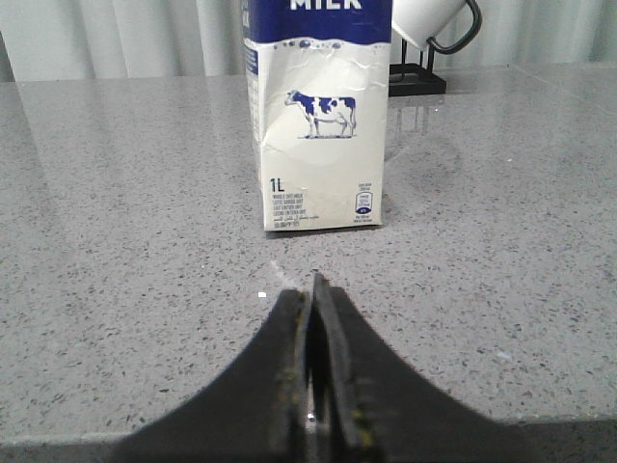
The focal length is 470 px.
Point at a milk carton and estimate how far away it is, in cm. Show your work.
Location: (318, 53)
Endpoints: (252, 115), (386, 115)
Size in pixels = 386 - 252 = 134 px
Physical size ≈ 7.4 cm
Depth = focal length · physical size / size in pixels = 470 · 7.4 / 134 = 26.0 cm
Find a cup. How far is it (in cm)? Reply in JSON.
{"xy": [418, 19], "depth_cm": 52.2}
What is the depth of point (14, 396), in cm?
18.7
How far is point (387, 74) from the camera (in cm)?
25.2
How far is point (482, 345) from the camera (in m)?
0.20
